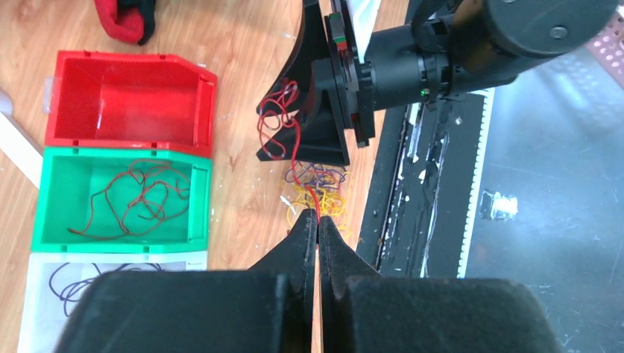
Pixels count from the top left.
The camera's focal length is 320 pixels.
(1) Find the distance between the point at <474, 51> and the point at <194, 240>. (Unit: m)
Solution: 0.362m
(2) In this photo, does the point at <85, 97> lie less than 0.3m from the point the shot was taken from?
Solution: no
(3) Is it the point at <474, 51> or the point at <514, 244> that's closer to the camera?
Solution: the point at <474, 51>
(4) which one closer to camera, the point at <423, 156> or the point at <539, 16>?
Solution: the point at <539, 16>
(5) Taking 0.8m as the threshold, is the point at <194, 240> beyond it from the camera?
Solution: no
(6) For this image, determine the depth of the point at <18, 90>. (Unit: m)
Solution: 0.459m
